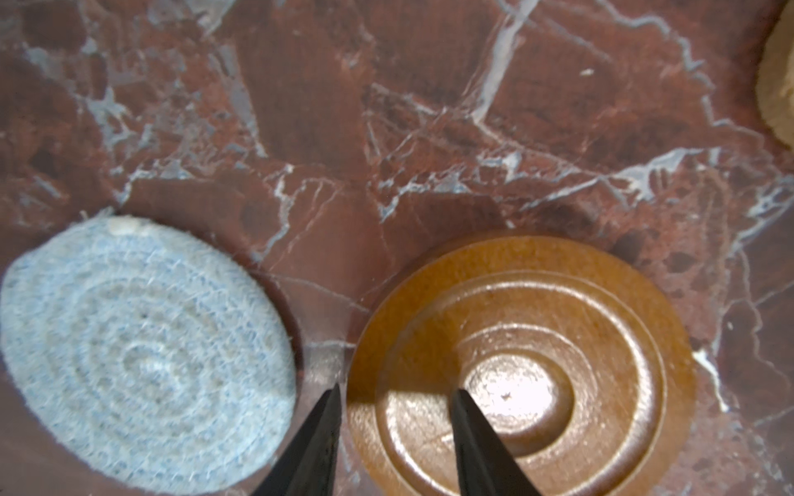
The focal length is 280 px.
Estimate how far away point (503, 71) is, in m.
0.079
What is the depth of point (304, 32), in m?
0.080
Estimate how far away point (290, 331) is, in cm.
10.1
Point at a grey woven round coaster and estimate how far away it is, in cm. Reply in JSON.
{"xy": [147, 352], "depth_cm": 9.9}
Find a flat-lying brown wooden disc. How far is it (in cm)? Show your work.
Pixel: (527, 321)
Edges: (352, 366), (691, 366)
Size in the image = 691 - 352 = 339 px
Actual size ≈ 10.3 cm
Depth = focal length * actual size / size in the image = 280 * 10.3 / 339 = 8.5 cm
